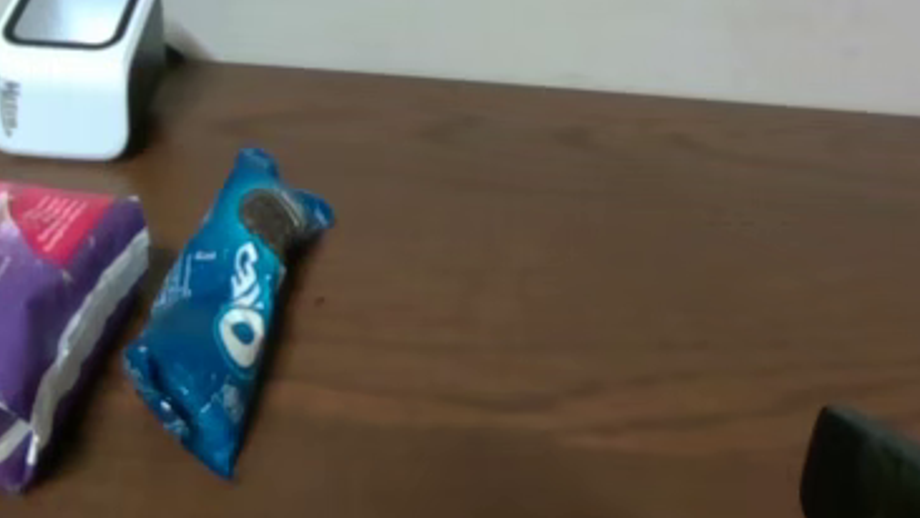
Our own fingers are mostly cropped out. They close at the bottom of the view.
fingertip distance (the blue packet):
215 millimetres.
